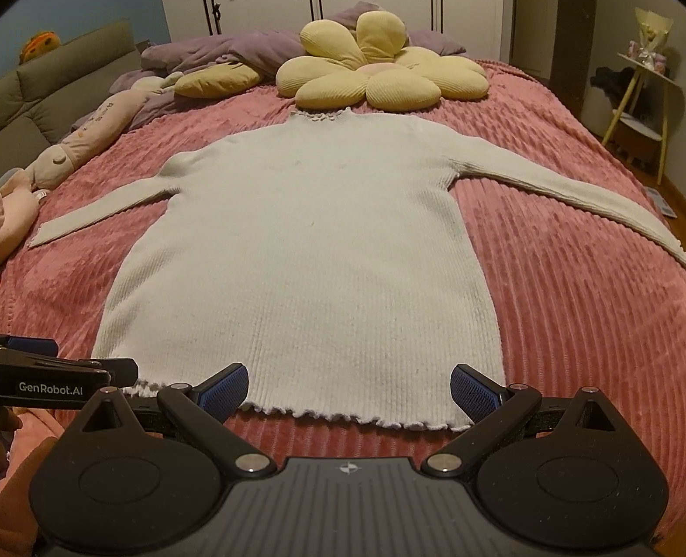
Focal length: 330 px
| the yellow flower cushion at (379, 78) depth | 23.6 inches |
